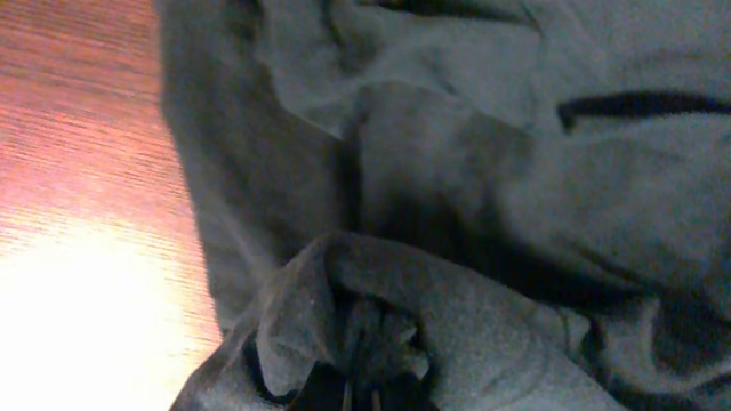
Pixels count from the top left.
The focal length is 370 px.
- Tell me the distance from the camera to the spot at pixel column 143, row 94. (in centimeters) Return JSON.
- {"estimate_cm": 16.4}
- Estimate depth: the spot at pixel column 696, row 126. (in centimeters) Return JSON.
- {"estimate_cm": 16.0}
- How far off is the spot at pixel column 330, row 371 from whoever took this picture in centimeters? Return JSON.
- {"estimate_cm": 6.6}
